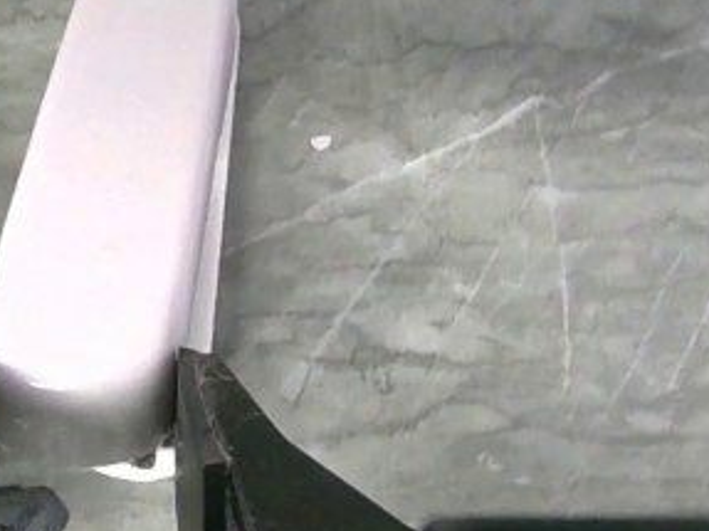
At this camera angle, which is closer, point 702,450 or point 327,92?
point 327,92

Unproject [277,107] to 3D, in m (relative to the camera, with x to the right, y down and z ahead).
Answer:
(-0.017, -0.035, 0.237)

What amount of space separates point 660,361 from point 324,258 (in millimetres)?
80

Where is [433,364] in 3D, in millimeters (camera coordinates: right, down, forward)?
(17, 23, 259)

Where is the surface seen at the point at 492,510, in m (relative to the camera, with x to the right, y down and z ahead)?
(0.032, 0.059, 0.273)

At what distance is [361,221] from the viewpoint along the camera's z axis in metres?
0.247

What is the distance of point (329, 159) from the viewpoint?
9.51 inches

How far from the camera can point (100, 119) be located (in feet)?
0.531

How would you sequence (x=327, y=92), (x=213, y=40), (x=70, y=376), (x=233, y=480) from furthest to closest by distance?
1. (x=327, y=92)
2. (x=213, y=40)
3. (x=70, y=376)
4. (x=233, y=480)

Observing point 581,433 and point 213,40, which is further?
point 581,433

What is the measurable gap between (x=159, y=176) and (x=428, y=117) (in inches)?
3.76

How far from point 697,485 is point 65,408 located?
0.183 m

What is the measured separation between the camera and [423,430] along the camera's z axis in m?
0.265

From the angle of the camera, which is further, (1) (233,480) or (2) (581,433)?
(2) (581,433)

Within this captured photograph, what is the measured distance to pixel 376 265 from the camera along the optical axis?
25.1cm

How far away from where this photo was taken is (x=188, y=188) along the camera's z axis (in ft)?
0.520

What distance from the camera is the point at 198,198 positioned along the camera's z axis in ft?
0.521

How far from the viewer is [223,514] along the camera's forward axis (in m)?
0.098

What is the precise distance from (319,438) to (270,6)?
0.103 m

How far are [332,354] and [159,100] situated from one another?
10.4 cm

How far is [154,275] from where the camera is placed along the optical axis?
14.7 cm

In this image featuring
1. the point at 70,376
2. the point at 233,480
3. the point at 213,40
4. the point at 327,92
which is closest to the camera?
the point at 233,480
